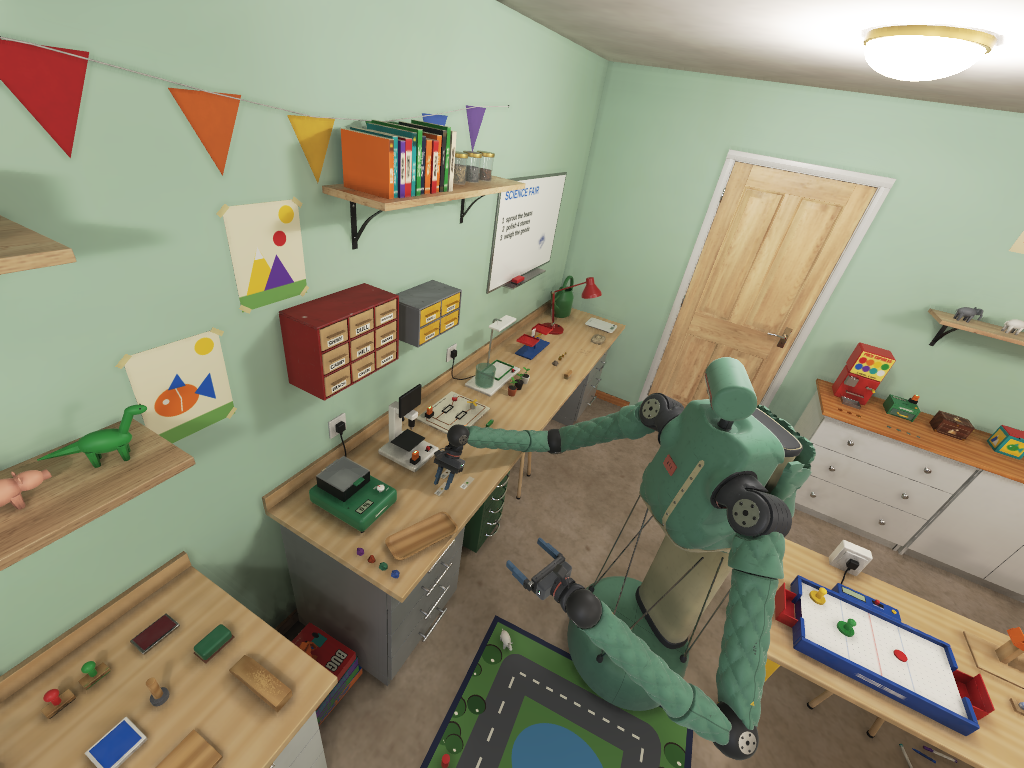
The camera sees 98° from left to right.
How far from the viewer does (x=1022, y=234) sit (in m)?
2.336

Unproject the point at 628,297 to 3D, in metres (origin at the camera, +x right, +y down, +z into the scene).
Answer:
(0.913, -0.678, 3.452)

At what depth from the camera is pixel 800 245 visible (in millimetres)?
2807

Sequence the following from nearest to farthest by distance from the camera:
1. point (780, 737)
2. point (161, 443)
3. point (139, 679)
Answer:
point (161, 443)
point (139, 679)
point (780, 737)

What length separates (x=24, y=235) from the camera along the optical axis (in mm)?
691

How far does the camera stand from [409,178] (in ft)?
4.306

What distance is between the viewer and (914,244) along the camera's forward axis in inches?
100.42

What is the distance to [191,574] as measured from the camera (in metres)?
1.337

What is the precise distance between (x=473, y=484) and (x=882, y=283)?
9.100 ft

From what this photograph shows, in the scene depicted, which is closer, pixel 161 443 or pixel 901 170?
pixel 161 443

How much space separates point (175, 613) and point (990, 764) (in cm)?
253.2

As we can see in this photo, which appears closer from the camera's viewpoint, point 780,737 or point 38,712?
point 38,712

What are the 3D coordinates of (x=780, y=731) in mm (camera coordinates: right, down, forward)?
(1157, 1497, 1899)

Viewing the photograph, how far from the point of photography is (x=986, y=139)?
2.255m

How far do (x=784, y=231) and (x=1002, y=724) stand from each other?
8.219 feet

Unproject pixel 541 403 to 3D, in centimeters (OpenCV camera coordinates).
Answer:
(16.0, 10.6, 238.6)

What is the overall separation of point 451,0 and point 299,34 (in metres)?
0.669

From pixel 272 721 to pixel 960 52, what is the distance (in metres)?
2.420

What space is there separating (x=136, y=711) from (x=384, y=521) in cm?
75.3

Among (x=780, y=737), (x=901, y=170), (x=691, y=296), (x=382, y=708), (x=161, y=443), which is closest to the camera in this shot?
(x=161, y=443)

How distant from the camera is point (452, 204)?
191.4 centimetres

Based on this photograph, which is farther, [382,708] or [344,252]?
[382,708]

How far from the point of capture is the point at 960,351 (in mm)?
2657
